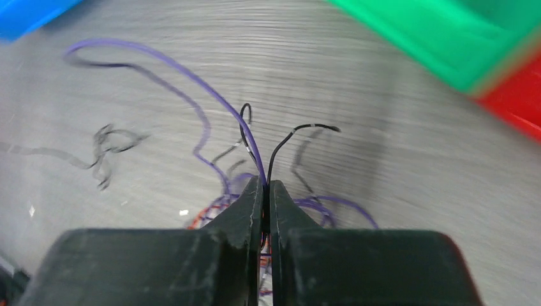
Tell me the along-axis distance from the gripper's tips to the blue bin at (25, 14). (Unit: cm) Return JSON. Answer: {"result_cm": 17.8}
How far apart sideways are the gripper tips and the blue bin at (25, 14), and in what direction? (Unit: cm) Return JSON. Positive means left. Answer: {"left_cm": 22.6}
